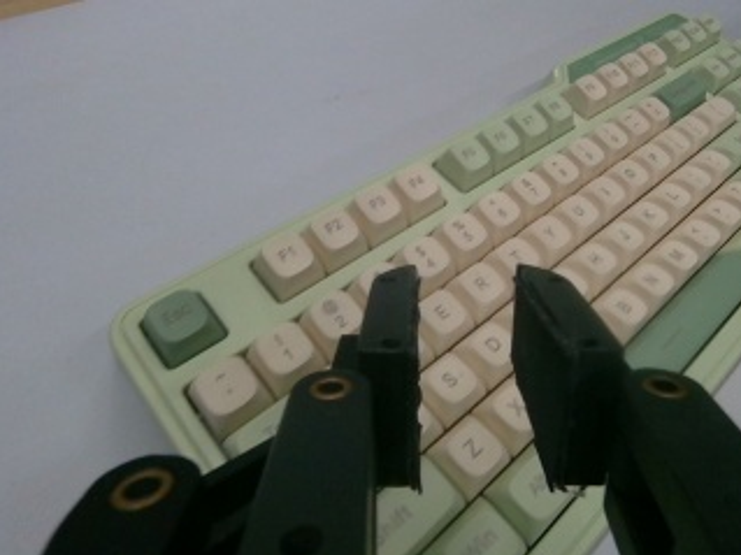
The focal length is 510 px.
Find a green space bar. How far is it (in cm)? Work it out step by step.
Pixel: (667, 342)
Edges: (678, 296), (714, 331)
Size in pixels = sqrt((714 - 678)**2 + (331 - 296)**2) = 50 px
Real size ~ 1.7 cm
Distance = focal length * real size / size in pixels = 510 * 1.7 / 50 = 17.3 cm
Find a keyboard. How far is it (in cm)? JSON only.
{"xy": [667, 179], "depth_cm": 22.2}
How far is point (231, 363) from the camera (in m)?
0.143
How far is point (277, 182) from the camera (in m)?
0.238
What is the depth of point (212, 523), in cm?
6.5
